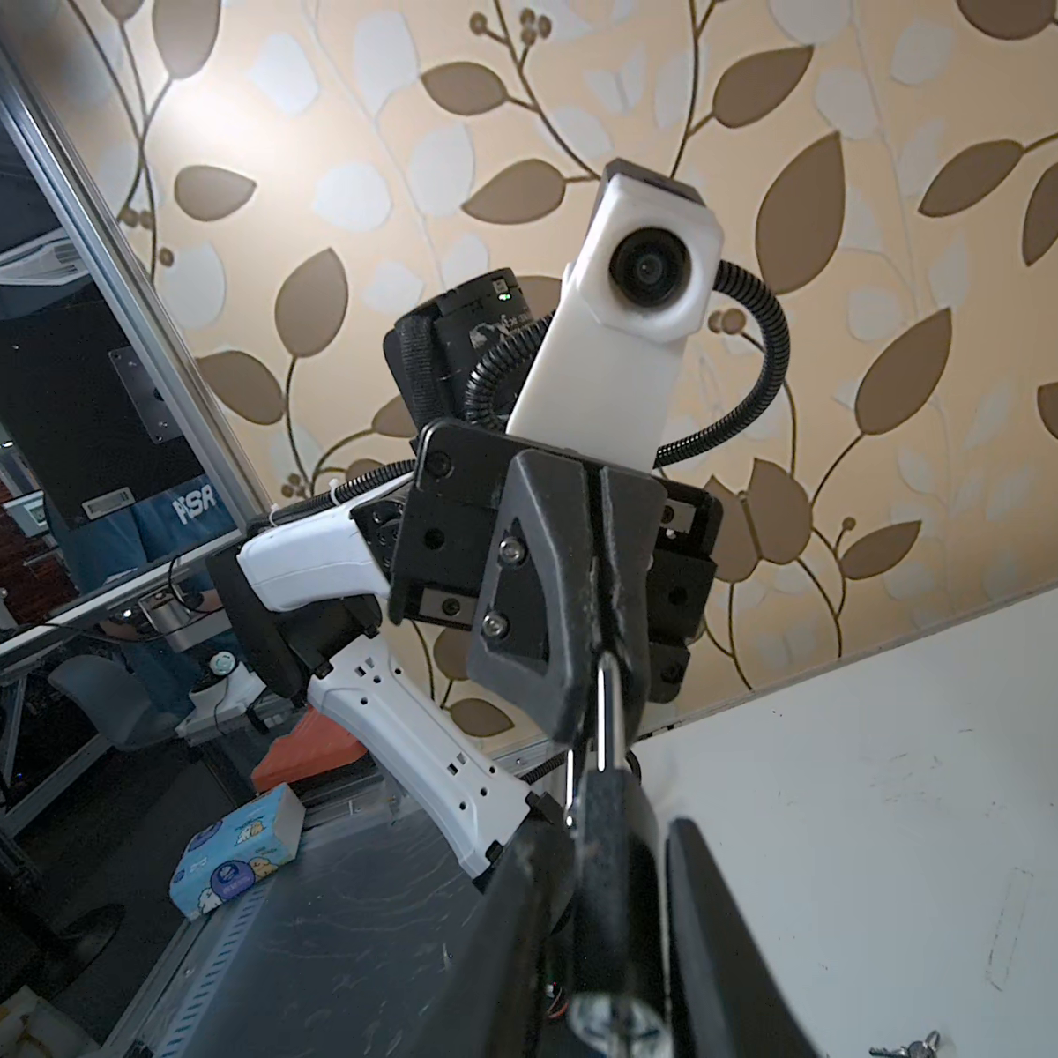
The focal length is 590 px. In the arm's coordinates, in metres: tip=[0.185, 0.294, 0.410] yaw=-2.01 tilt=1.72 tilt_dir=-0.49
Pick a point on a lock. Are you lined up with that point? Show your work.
Lock: at (605, 706)
Spot straight below the gripper: (601, 853)
Error right in the picture ≈ 0.005 m
Error up in the picture ≈ 0.019 m
Picture right, in the arm's axes = (cos(yaw), sin(yaw)) = (cos(-2.01), sin(-2.01)) = (-0.425, -0.905)
Picture up, in the arm's axes = (-sin(yaw), cos(yaw)) = (0.905, -0.425)
Move = error right * picture right + error up * picture up = 0.005 * (-0.425, -0.905) + 0.019 * (0.905, -0.425) = (0.015, -0.013) m
Goal = tip + move = (0.185, 0.294) + (0.015, -0.013) = (0.200, 0.281) m
Distance to move = sqrt(0.015^2 + (-0.013)^2) = 0.01985 m
Lined up (within 0.02 m)? 0.01985 < 0.02, so yes
